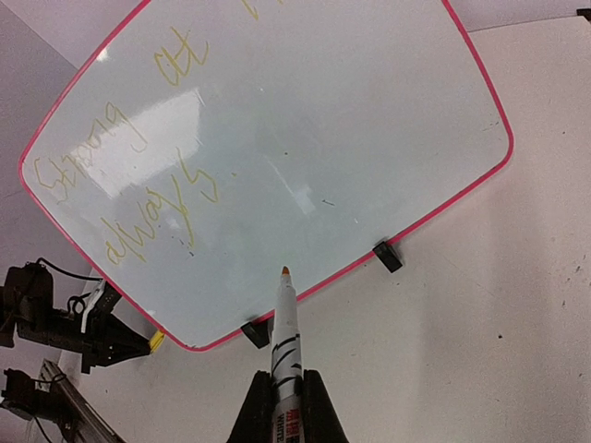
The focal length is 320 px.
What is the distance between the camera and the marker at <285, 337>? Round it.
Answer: 10 centimeters
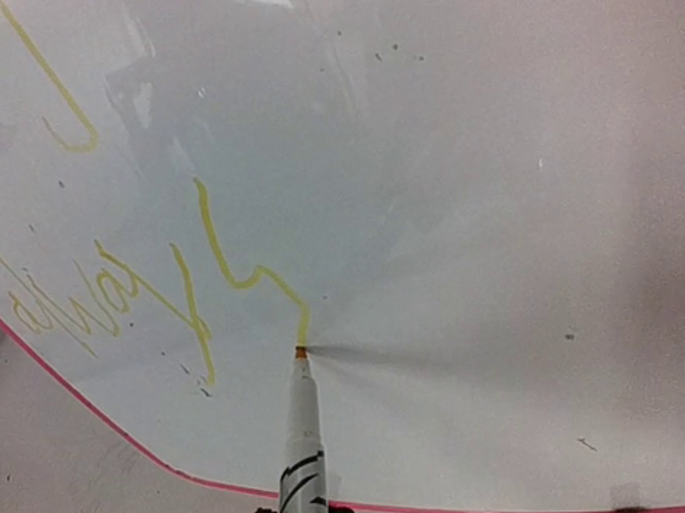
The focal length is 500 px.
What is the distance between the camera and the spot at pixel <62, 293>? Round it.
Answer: 16 centimeters
